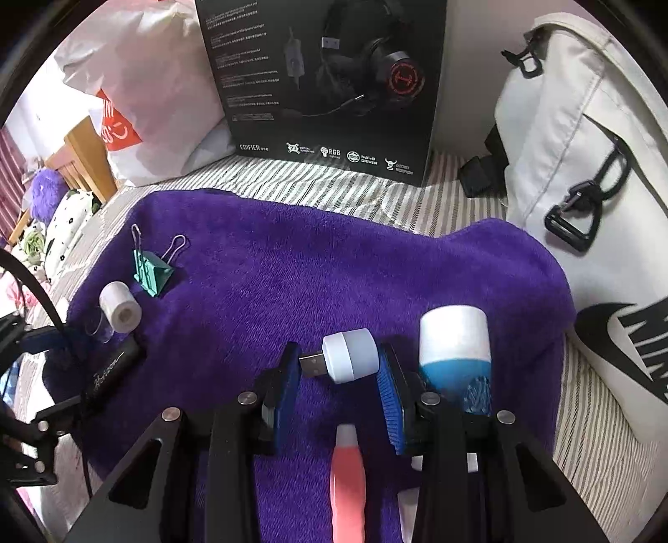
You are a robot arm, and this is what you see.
dist the pink-and-white pen at (347, 480) to the white USB plug light at (343, 361): 58 millimetres
depth diff the spot at pixel (432, 216) - the white-and-blue tube at (455, 346): 94 millimetres
the spot at pixel (201, 305) depth (from camera): 155 millimetres
the white USB plug light at (343, 361)-to-spot at pixel (388, 138) depth gap: 78 millimetres
closer one (the spot at pixel (450, 256), the spot at pixel (381, 382)): The spot at pixel (381, 382)
depth of the pink-and-white pen at (347, 480): 91 millimetres
the spot at pixel (136, 191) range from camera: 258 millimetres
